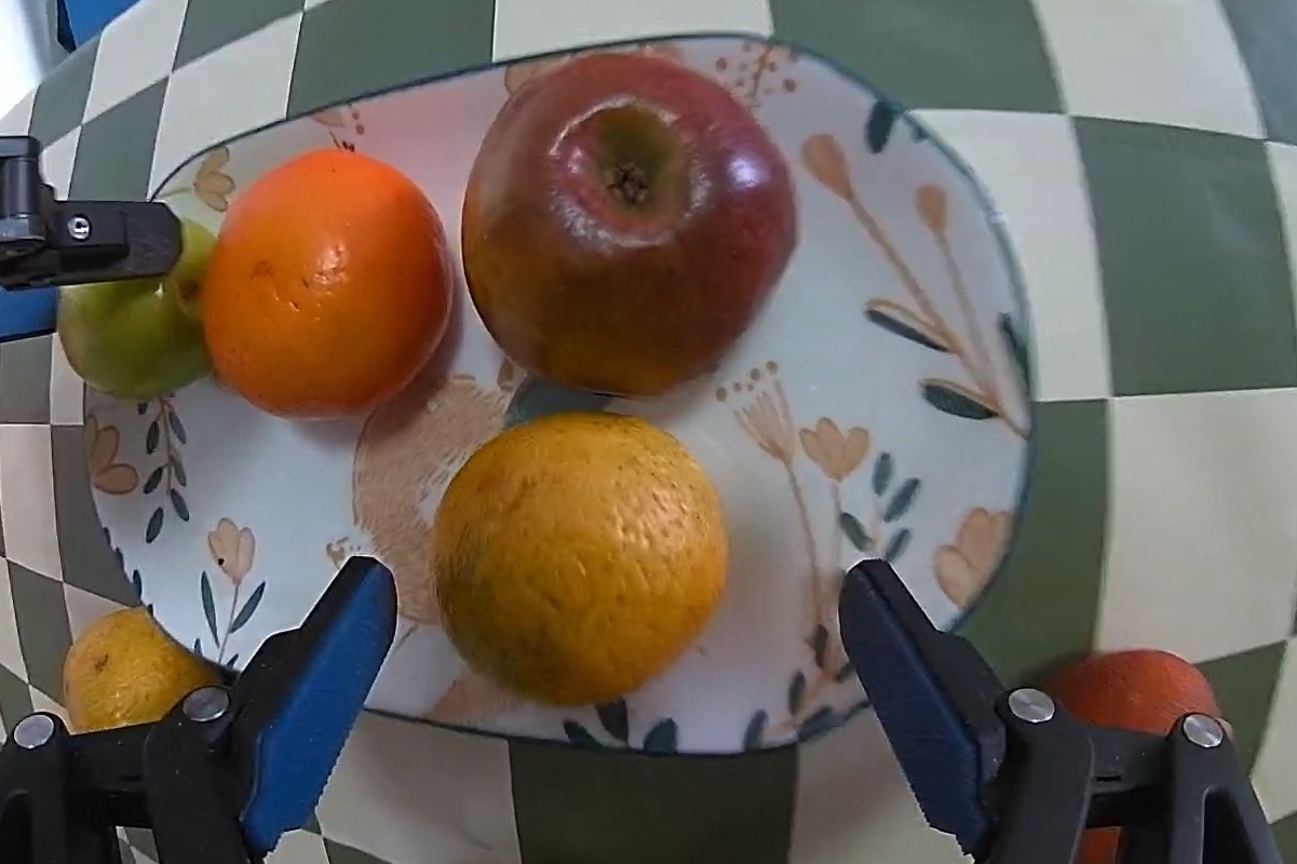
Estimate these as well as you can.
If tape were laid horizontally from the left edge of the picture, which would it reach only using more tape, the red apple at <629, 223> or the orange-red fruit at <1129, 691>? The orange-red fruit
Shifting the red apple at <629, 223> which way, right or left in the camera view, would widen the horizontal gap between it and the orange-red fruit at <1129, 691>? Left
